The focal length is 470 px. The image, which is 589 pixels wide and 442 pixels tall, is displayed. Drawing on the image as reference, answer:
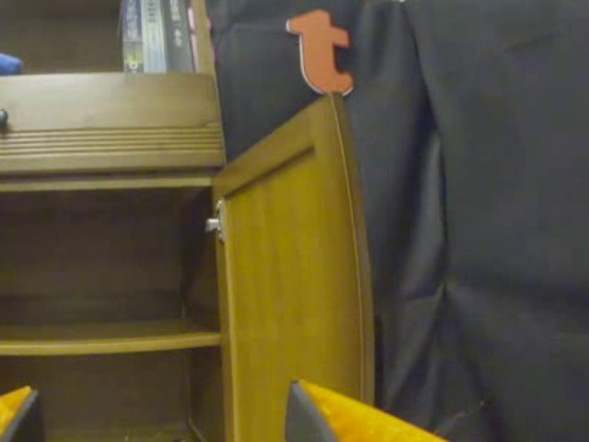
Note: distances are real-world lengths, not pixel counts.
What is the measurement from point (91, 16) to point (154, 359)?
0.856 meters

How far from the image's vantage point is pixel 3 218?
733 millimetres

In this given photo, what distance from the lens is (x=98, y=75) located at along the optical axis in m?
0.508

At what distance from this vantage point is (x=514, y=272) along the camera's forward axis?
1035mm

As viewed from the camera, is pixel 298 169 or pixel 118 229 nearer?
pixel 298 169

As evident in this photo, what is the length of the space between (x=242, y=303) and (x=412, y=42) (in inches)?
46.10

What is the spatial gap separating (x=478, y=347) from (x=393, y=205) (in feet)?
1.542

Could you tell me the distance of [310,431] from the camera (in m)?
0.139

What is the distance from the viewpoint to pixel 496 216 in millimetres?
1094

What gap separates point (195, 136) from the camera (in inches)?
21.63

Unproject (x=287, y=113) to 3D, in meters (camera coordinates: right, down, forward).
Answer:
(-0.009, -0.284, 1.061)

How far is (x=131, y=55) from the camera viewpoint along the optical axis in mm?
666

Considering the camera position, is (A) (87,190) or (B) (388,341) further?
(B) (388,341)

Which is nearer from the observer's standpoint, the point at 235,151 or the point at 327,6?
the point at 235,151

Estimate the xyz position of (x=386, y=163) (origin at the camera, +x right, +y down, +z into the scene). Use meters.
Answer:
(0.241, -0.161, 1.166)

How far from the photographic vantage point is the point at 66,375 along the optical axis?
0.784 metres

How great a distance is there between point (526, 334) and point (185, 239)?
82.8 cm

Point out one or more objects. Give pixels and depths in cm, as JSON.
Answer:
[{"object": "empty inner shelf", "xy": [22, 340], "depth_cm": 48.6}]
